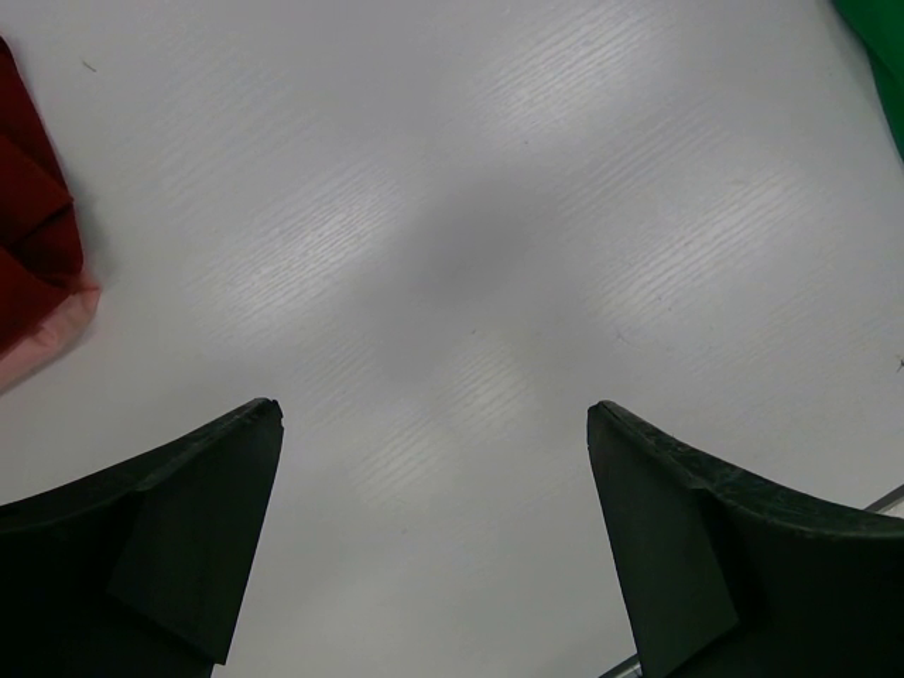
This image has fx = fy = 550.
[INFO] gripper approach distance the red cloth at (38, 232) (cm): 11.9
[INFO] gripper approach distance the green cloth at (880, 27) (cm): 21.5
[INFO] the red cloth at (38, 232) left-right relation to gripper: left
